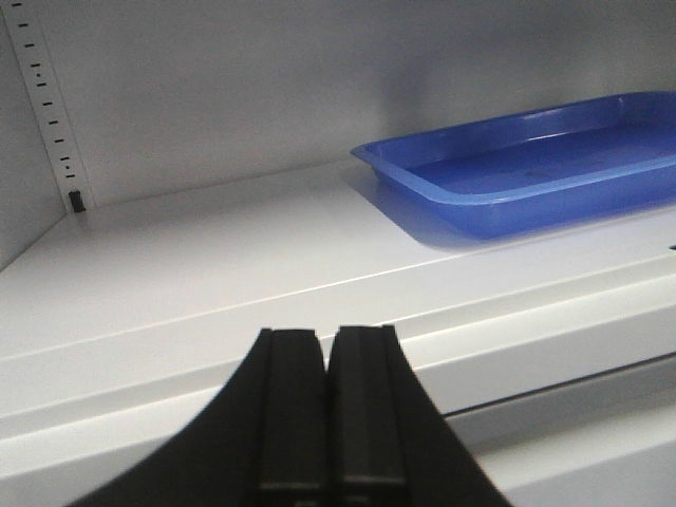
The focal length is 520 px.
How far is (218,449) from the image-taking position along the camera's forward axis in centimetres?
7.4

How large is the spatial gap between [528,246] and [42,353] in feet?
0.884

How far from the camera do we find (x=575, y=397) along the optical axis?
232mm

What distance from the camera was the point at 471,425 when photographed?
0.227 meters

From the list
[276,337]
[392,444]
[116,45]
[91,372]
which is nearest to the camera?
[392,444]

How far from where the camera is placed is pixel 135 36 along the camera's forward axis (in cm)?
56.1

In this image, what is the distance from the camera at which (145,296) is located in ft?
1.071

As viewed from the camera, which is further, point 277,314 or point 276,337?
point 277,314

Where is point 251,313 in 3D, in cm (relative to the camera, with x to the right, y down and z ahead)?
(-4.0, 4.5, 28.2)

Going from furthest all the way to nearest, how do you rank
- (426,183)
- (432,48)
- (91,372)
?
1. (432,48)
2. (426,183)
3. (91,372)

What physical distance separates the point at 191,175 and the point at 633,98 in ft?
1.615

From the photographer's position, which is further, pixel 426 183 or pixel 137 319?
pixel 426 183

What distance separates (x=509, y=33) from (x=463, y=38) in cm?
6.1

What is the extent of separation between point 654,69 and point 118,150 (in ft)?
2.261

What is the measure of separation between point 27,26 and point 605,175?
54.9cm

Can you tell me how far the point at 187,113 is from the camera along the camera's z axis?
0.594 m

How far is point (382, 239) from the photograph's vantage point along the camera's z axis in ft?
1.155

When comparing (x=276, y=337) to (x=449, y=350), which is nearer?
(x=276, y=337)

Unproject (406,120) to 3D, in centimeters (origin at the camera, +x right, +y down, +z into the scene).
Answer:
(10.0, -13.5, 64.9)

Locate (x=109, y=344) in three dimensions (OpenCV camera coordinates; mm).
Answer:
(-112, 60, 272)

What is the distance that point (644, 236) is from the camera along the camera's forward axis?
11.38 inches

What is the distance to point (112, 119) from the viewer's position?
579 mm
